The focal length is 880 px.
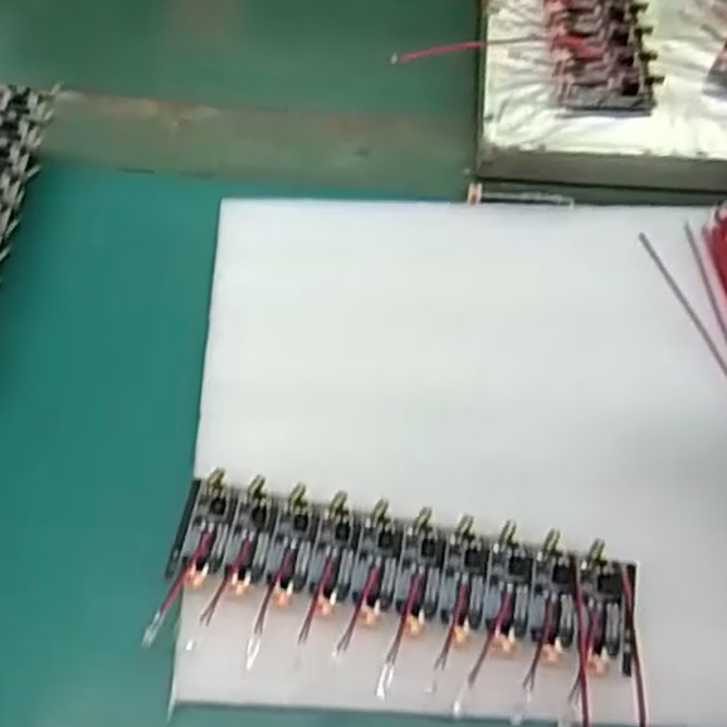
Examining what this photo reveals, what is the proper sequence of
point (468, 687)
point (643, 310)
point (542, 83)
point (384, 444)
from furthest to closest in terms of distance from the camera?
point (542, 83)
point (643, 310)
point (384, 444)
point (468, 687)

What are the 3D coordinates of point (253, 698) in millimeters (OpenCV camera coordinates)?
(-38, 115, 289)

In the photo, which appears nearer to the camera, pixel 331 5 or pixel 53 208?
pixel 53 208

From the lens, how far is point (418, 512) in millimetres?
326

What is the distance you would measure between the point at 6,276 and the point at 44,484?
9.3 centimetres

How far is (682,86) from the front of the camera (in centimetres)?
43.4

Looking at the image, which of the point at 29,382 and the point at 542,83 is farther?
the point at 542,83

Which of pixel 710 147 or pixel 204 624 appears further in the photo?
pixel 710 147

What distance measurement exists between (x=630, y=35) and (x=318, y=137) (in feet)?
0.497

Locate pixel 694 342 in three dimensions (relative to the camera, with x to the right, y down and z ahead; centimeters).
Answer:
(13.3, -0.7, 37.3)

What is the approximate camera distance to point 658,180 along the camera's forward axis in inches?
16.11

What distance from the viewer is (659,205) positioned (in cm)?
40.7

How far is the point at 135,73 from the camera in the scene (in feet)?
1.504

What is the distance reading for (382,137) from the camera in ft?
1.432

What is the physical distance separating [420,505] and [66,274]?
0.184m

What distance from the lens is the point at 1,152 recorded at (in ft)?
1.304

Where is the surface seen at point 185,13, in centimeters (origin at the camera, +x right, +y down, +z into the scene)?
(-9.8, -18.8, 48.9)

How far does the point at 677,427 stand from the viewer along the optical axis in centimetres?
35.8

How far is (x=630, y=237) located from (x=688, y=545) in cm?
13.6

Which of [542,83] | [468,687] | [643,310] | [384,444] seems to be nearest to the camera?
[468,687]

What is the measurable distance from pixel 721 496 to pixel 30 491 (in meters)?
0.275

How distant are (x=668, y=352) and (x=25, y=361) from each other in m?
0.267

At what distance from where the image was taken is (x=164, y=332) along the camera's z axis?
14.60 inches
